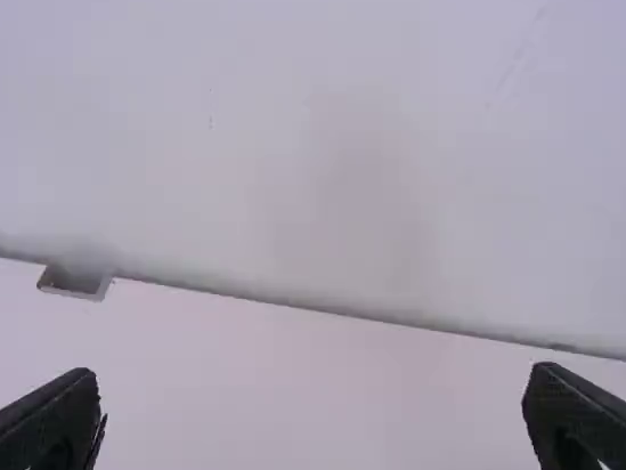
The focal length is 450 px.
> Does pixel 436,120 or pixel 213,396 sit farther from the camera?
Pixel 213,396
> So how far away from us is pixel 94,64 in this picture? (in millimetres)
Approx. 325 mm
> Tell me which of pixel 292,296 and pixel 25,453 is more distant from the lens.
Pixel 292,296
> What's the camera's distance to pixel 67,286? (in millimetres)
Approx. 457 mm
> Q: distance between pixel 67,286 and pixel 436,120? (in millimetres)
Approx. 392 mm
